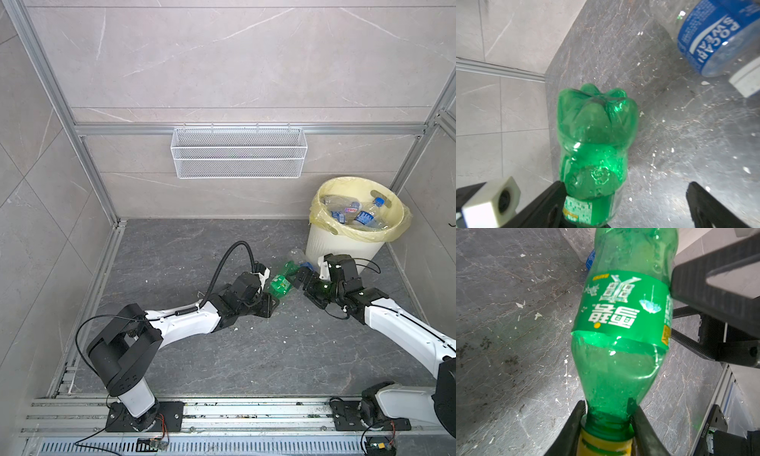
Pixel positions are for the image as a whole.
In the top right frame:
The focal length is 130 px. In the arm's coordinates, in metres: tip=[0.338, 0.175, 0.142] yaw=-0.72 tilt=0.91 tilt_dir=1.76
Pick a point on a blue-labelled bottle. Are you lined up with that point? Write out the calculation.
Blue-labelled bottle: at (714, 39)
Going straight down, the gripper lands at: (687, 153)
Offset right in the image ≈ 0.047 m
Offset up in the image ≈ 0.110 m
Image right, in the arm's axes = (cos(yaw), sin(yaw)) = (cos(-0.72), sin(-0.72)) = (0.752, -0.659)
Image up, in the arm's axes = (-sin(yaw), cos(yaw)) = (0.659, 0.752)
Move = offset right * image right + offset up * image up = 0.047 * (0.752, -0.659) + 0.110 * (0.659, 0.752) = (0.108, 0.052) m
New position = tip + move = (0.338, 0.175) + (0.108, 0.052) = (0.446, 0.227) m
Distance to move = sqrt(0.108^2 + 0.052^2) = 0.120 m
Lined up (within 0.02 m)? 0.120 >= 0.02, so no
